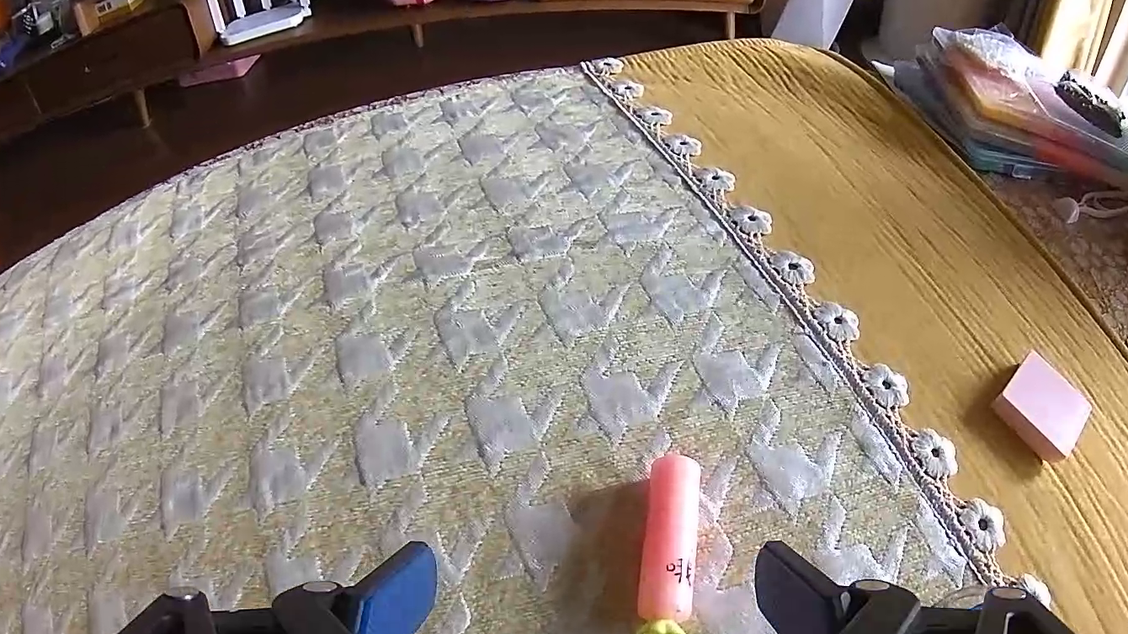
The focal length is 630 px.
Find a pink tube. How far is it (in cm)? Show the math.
Pixel: (676, 476)
Edges: (643, 547), (695, 551)
Size in pixels = √((695 − 643)² + (551 − 547)²) = 52 px
Actual size ≈ 1.6 cm
Depth = focal length × actual size / size in pixels = 630 × 1.6 / 52 = 19.4 cm
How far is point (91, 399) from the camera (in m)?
0.225
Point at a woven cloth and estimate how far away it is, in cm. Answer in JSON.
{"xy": [442, 317], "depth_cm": 25.1}
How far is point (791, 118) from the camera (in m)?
0.348
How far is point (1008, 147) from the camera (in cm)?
32.9
